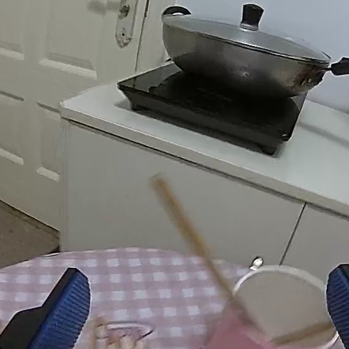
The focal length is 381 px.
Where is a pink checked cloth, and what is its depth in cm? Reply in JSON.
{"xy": [144, 279], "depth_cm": 38.1}
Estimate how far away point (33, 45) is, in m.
1.134
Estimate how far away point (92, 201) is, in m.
0.621
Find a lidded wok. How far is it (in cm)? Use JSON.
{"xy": [243, 52], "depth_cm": 56.5}
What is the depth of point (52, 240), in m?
1.374
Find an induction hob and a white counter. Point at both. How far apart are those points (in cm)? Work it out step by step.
Induction hob: pixel (212, 101), depth: about 60.9 cm
White counter: pixel (329, 174), depth: about 55.2 cm
Offset in the image plane: about 21.1 cm
Depth offset = 60.9 - 55.2 = 5.7 cm
Total distance = sqrt(offset in the image plane^2 + depth offset^2) = sqrt(21.1^2 + 5.7^2) = 21.9 cm
